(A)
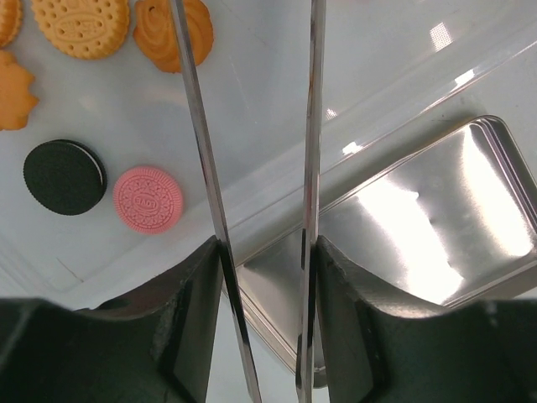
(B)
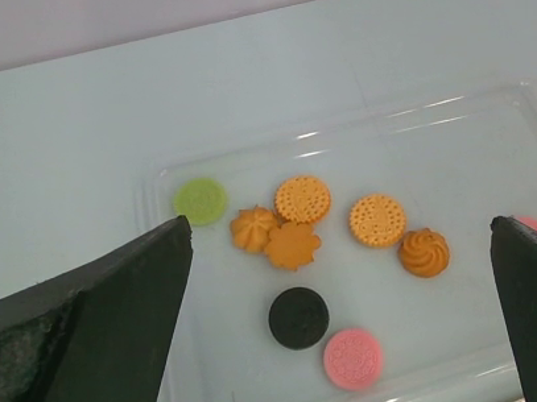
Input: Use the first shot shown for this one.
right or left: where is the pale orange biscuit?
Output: Left.
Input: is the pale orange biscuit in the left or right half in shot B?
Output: Right.
